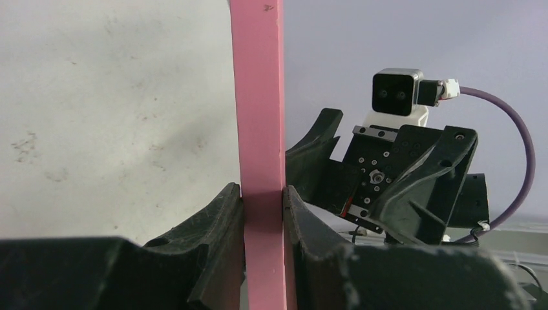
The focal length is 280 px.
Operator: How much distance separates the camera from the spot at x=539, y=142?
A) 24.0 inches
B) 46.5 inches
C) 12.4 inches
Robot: A
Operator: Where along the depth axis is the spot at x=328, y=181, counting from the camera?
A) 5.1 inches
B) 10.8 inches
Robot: B
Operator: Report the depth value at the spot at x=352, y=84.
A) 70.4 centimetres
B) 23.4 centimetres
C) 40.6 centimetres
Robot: A
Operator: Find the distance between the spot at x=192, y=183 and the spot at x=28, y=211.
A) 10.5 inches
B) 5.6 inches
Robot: A
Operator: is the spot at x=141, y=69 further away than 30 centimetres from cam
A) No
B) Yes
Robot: B
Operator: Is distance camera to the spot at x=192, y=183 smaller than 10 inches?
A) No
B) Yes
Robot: A
